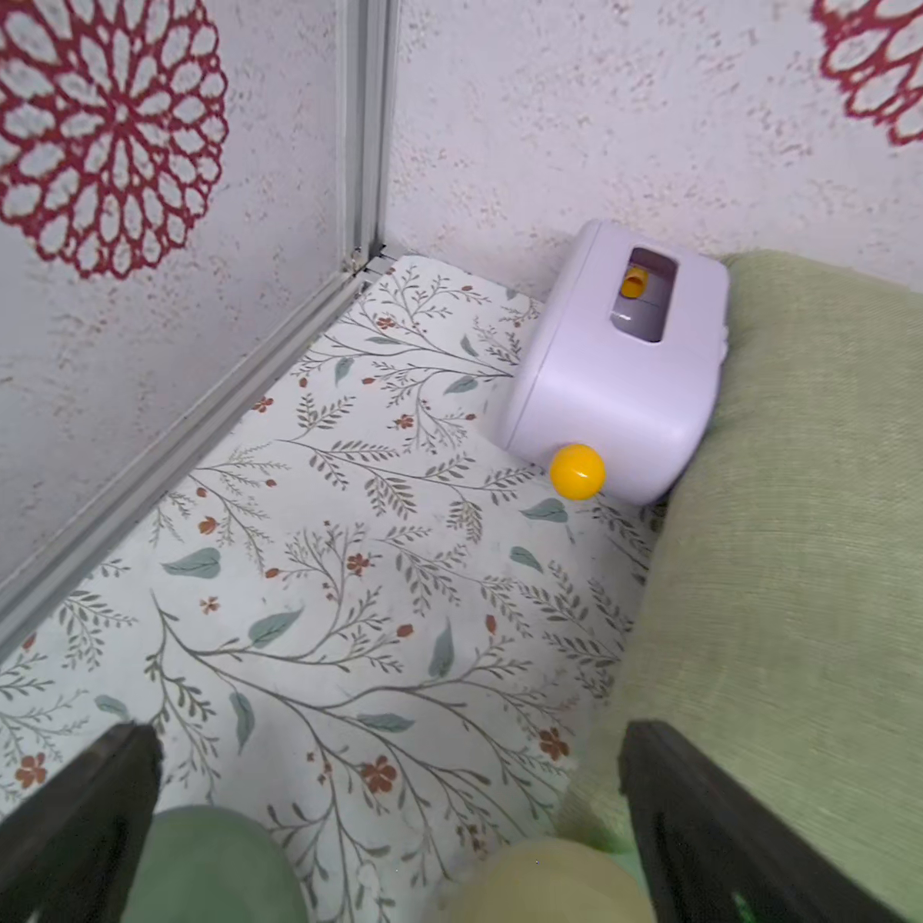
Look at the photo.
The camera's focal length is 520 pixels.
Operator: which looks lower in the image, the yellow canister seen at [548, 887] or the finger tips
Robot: The yellow canister seen at [548, 887] is lower in the image.
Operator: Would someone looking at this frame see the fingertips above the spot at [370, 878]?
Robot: Yes.
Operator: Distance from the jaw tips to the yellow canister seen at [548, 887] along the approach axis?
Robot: The yellow canister seen at [548, 887] is 24mm ahead.
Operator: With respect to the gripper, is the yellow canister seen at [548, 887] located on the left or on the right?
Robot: Easy: right.
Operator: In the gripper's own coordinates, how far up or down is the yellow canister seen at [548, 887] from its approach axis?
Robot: The gripper should go 95mm down.
